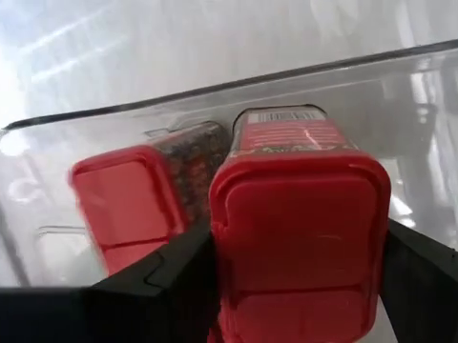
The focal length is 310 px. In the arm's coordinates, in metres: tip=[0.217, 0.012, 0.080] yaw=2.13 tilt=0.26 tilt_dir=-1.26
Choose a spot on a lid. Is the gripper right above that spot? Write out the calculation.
Lid: pixel (225, 229)
Spot straight below the gripper: (298, 228)
Gap right in the image ~ -0.015 m
Gap up in the image ~ 0.013 m
Image right, in the arm's axes = (cos(yaw), sin(yaw)) = (cos(2.13), sin(2.13)) = (-0.531, 0.848)
Image up, in the arm's axes = (-sin(yaw), cos(yaw)) = (-0.848, -0.531)
Move = gap right * image right + gap up * image up = -0.015 * (-0.531, 0.848) + 0.013 * (-0.848, -0.531) = (-0.003, -0.020) m
Goal = tip + move = (0.217, 0.012) + (-0.003, -0.020) = (0.214, -0.008) m
Distance to move = sqrt((-0.003)**2 + (-0.020)**2) = 0.02022 m
Lined up (within 0.02 m)? 0.02022 >= 0.02, so no
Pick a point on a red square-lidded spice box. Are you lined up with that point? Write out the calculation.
Red square-lidded spice box: pixel (297, 219)
Spot straight below the gripper: (298, 228)
Gap right in the image ~ 0.004 m
Gap up in the image ~ 0.015 m
Image right, in the arm's axes = (cos(yaw), sin(yaw)) = (cos(2.13), sin(2.13)) = (-0.531, 0.848)
Image up, in the arm's axes = (-sin(yaw), cos(yaw)) = (-0.848, -0.531)
Move = gap right * image right + gap up * image up = 0.004 * (-0.531, 0.848) + 0.015 * (-0.848, -0.531) = (-0.015, -0.005) m
Goal = tip + move = (0.217, 0.012) + (-0.015, -0.005) = (0.202, 0.007) m
Distance to move = sqrt((-0.015)**2 + (-0.005)**2) = 0.016 m
Lined up (within 0.02 m)? 0.016 < 0.02, so yes
